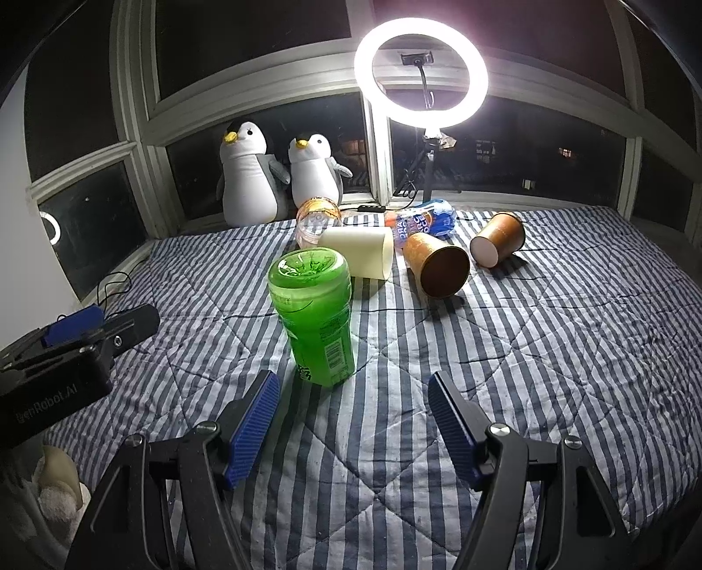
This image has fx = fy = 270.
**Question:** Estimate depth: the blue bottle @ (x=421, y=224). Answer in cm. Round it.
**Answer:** 43 cm.

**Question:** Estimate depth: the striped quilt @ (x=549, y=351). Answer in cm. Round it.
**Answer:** 24 cm.

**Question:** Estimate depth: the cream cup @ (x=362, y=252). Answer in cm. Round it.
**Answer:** 36 cm.

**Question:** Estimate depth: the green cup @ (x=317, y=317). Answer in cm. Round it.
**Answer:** 20 cm.

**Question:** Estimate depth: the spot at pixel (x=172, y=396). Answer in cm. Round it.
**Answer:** 25 cm.

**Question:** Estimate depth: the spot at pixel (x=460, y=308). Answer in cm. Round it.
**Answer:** 32 cm.

